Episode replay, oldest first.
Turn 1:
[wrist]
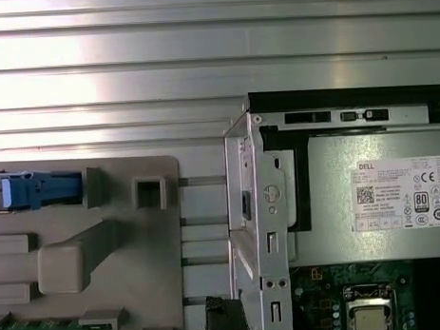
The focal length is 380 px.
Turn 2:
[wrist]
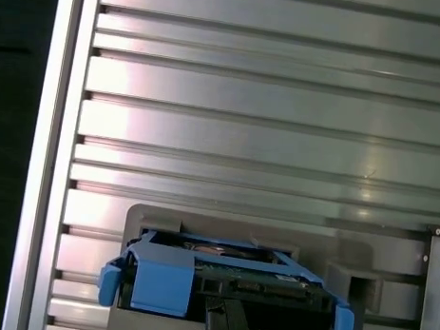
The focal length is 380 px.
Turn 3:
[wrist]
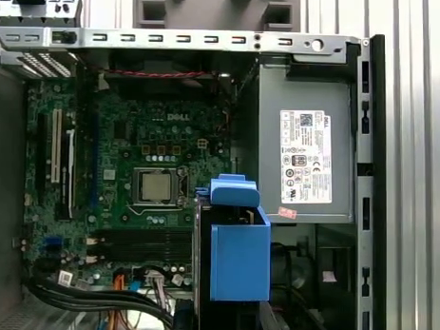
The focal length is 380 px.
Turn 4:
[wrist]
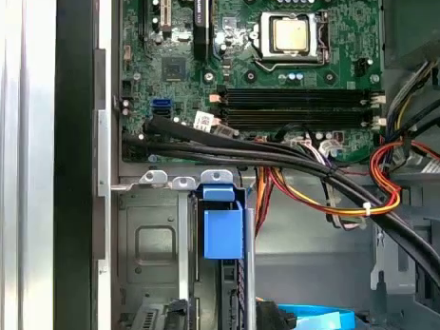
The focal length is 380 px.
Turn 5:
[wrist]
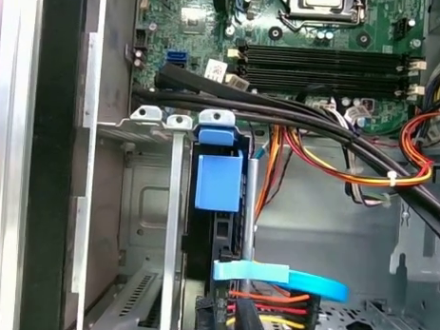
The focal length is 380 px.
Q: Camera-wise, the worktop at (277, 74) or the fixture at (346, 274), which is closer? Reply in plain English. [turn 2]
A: Measured from the camera, the closer of the worktop at (277, 74) and the fixture at (346, 274) is the fixture.
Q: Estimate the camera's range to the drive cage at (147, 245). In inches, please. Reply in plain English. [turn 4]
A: The image puts the drive cage at (147, 245) at a depth of 13.7 inches.
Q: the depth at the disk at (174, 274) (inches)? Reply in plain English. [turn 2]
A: The disk at (174, 274) sits 6.7 inches from the camera.
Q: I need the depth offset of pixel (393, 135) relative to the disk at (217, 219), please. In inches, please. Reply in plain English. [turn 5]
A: The range offset of pixel (393, 135) beyond the disk at (217, 219) is 5.4 inches.
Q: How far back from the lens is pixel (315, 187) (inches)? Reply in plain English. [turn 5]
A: From where the picture was taken, pixel (315, 187) is about 13.3 inches away.
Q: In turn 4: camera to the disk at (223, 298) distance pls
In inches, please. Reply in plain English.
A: Measured from the camera, the disk at (223, 298) is 8.1 inches away.
